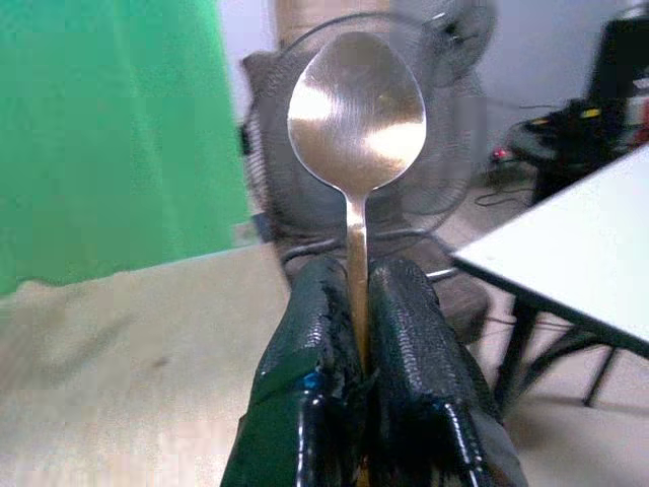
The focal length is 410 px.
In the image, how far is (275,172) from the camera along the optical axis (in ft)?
2.442

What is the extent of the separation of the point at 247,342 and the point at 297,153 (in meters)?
0.225

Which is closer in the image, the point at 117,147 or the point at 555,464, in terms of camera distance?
the point at 117,147

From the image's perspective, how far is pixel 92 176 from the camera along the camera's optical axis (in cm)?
38.8

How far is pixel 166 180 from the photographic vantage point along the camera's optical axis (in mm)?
407

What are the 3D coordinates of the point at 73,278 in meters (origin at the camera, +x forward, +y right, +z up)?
(0.424, -0.255, -0.039)

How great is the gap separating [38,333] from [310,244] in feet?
2.033

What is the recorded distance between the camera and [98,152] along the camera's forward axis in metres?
0.380

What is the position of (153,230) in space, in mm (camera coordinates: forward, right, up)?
(426, -174, 10)

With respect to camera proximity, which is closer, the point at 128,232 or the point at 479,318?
the point at 128,232

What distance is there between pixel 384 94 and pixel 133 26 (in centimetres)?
31.7

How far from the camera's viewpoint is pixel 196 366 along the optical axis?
294mm

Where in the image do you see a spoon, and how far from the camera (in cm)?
(356, 111), 11.9 cm

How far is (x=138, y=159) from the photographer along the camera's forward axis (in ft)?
1.284

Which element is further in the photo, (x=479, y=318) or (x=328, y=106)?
(x=479, y=318)

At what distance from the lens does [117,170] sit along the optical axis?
15.41 inches

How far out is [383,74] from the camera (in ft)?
0.395

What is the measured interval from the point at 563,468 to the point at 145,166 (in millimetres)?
996
